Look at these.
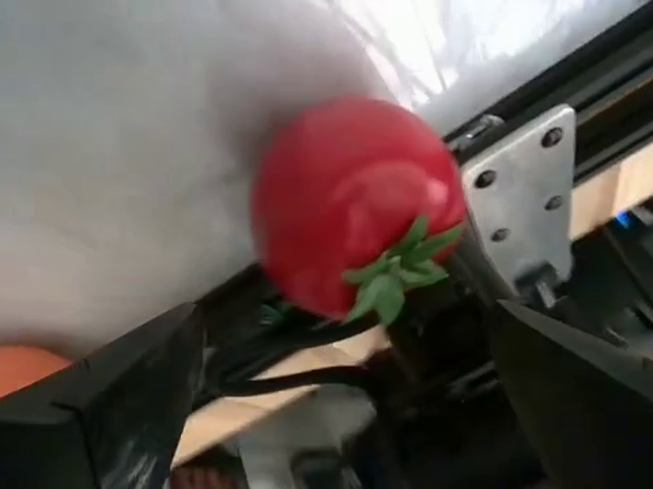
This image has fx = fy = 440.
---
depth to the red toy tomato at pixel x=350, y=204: 12.2 centimetres.
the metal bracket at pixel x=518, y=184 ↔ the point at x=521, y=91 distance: 4.4 centimetres.
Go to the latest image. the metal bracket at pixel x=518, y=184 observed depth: 21.1 centimetres.
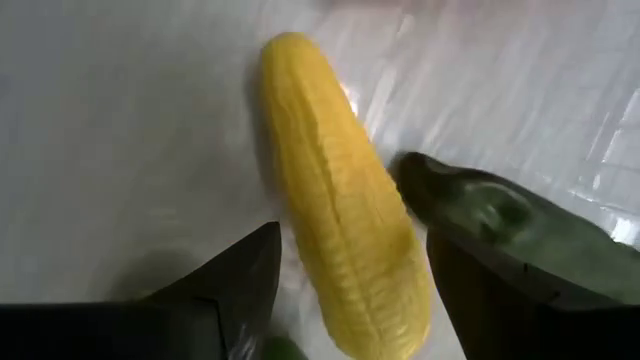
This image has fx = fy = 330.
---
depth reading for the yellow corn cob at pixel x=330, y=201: 10.0 centimetres.
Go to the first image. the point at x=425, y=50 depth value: 15.6 centimetres.
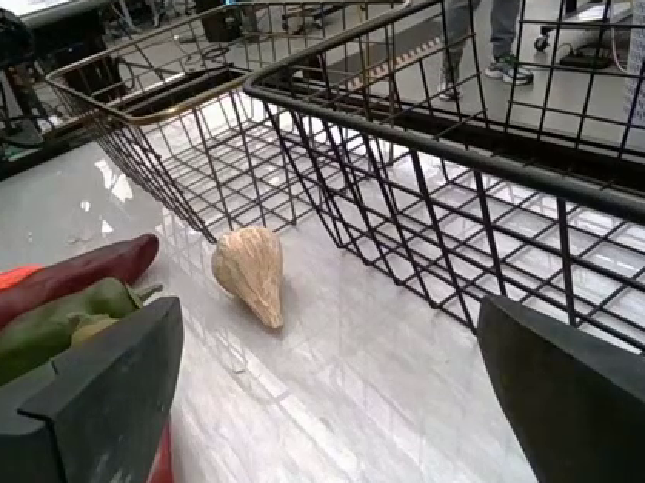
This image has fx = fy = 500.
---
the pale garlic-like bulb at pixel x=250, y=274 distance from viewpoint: 30.4 centimetres.
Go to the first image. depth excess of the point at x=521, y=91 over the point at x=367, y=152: 6.3 centimetres.
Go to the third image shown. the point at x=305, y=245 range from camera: 35.2 centimetres.
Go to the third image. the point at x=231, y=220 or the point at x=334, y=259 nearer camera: The point at x=334, y=259.
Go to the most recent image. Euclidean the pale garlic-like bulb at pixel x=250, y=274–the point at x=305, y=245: 6.0 centimetres.
